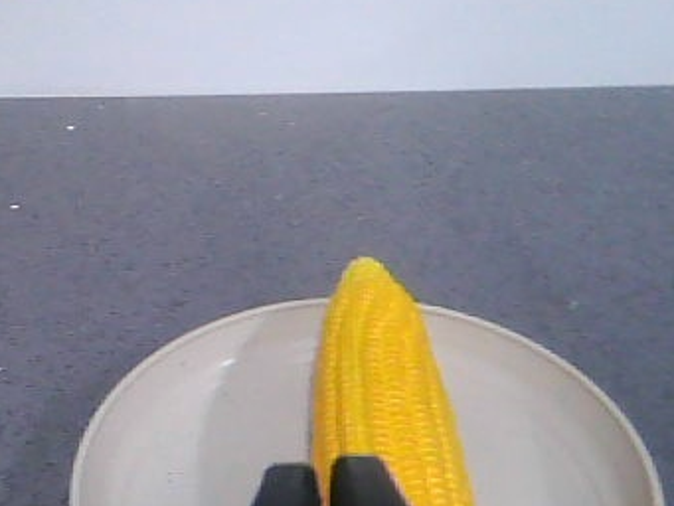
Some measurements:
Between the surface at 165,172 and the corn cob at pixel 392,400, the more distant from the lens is the surface at 165,172.
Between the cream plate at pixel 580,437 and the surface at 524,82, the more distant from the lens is the surface at 524,82.
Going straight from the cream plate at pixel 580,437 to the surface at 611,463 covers 16 millimetres.
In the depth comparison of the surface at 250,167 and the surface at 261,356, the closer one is the surface at 261,356.
